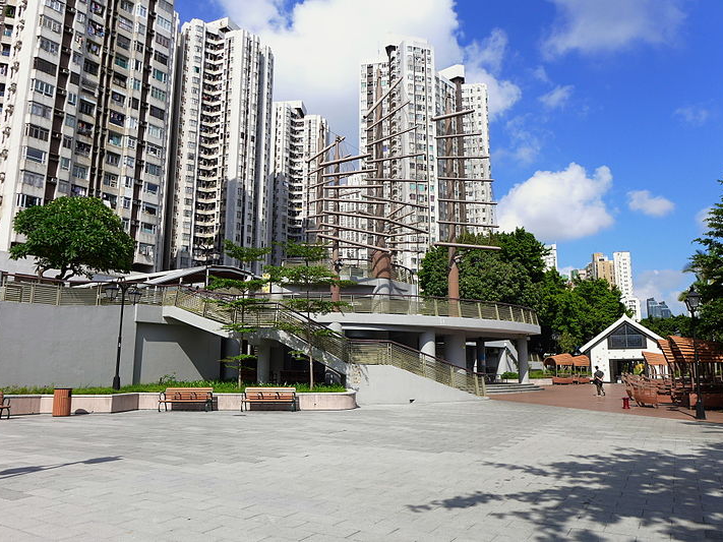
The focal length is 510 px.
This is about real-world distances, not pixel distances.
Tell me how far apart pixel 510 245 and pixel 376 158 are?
2090 centimetres

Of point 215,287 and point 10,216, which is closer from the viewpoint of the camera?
point 215,287

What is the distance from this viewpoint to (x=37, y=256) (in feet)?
128

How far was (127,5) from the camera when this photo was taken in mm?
64729

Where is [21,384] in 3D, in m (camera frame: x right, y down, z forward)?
(-13.65, 4.58, 20.53)

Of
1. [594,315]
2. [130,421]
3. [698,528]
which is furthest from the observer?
[594,315]

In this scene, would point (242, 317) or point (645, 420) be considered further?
point (242, 317)

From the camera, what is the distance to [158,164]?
6473 centimetres

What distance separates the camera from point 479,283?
152 feet

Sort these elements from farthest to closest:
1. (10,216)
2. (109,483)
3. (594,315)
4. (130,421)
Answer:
(594,315)
(10,216)
(130,421)
(109,483)

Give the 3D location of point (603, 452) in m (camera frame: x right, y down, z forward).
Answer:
(5.04, 3.77, 10.65)

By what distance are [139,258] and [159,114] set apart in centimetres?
1931

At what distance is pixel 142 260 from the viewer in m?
61.3

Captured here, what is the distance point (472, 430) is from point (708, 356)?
11.5 metres

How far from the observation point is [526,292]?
4739cm

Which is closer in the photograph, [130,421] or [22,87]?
[130,421]

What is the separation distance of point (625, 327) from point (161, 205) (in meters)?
55.1

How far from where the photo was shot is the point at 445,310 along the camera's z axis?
88.4ft

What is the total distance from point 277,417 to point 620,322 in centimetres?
4319

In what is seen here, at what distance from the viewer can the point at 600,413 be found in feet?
62.6

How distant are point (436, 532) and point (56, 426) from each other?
13.0m

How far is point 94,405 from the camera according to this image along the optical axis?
60.1 feet

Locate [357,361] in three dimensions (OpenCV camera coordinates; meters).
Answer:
(-0.18, 4.00, 22.58)
